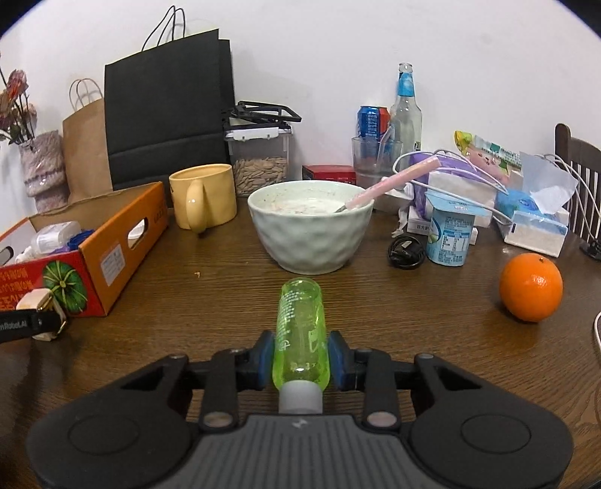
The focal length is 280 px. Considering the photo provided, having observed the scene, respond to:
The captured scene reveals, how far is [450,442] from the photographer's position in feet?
0.14

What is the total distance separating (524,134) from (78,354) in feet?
2.99

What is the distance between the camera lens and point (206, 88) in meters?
0.38

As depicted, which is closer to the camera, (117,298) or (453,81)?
(117,298)

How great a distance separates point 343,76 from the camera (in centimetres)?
46.0

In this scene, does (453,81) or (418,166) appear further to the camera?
(453,81)

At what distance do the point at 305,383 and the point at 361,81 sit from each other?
1.870ft

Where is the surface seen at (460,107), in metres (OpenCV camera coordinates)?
(0.355, -0.365, 0.473)

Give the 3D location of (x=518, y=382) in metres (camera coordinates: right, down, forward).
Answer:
(0.152, 0.078, 0.140)

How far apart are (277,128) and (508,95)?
57.3 centimetres

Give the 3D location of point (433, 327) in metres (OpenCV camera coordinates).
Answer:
(0.102, 0.043, 0.198)

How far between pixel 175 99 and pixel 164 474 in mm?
518

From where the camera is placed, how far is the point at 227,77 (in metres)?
0.43

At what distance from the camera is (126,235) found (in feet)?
0.85

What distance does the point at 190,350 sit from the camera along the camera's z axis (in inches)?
7.34

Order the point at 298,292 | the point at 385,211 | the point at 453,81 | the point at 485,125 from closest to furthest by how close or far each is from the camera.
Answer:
the point at 298,292 < the point at 385,211 < the point at 453,81 < the point at 485,125

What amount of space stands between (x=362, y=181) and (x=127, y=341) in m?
0.41

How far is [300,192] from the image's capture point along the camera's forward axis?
306 millimetres

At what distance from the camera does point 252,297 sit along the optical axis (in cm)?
24.0

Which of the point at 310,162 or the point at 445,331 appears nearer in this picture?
the point at 445,331

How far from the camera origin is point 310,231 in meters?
0.22

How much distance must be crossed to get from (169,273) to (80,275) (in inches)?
4.03

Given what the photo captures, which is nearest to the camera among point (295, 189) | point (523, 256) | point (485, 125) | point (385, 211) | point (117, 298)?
point (523, 256)
